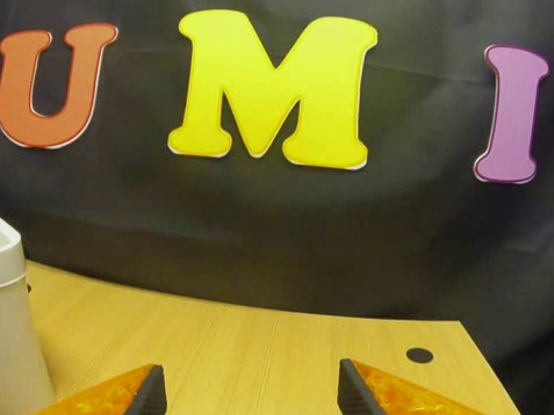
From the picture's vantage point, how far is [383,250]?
677 millimetres

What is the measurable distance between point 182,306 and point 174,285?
0.187 ft

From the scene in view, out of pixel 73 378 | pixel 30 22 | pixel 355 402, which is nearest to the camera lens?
pixel 355 402

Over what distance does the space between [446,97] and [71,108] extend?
0.710 metres

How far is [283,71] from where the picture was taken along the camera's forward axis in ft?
1.957

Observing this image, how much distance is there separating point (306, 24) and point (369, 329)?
2.182ft

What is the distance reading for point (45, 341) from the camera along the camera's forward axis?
1.580 ft

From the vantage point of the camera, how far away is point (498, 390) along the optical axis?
18.85 inches

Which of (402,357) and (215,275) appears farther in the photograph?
(215,275)

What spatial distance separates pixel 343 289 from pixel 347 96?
41.2 centimetres

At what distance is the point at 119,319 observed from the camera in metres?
0.600

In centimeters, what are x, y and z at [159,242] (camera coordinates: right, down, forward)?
(-22.7, 7.9, 69.0)

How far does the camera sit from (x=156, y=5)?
0.588m

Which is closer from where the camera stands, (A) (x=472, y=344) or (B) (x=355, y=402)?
(B) (x=355, y=402)

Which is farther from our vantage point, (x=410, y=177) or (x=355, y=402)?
(x=410, y=177)

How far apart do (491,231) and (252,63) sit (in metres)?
0.581

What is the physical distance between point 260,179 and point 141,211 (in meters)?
0.241

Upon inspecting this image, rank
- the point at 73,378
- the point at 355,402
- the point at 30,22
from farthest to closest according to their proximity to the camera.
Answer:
1. the point at 30,22
2. the point at 73,378
3. the point at 355,402

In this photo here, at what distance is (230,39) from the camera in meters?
0.589

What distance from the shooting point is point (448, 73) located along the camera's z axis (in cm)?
58.7

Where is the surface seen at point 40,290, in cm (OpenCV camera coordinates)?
(-48.3, 19.6, 63.1)

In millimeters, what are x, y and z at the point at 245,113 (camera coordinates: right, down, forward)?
(-52, -184, 613)

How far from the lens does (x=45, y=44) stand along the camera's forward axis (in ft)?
1.941
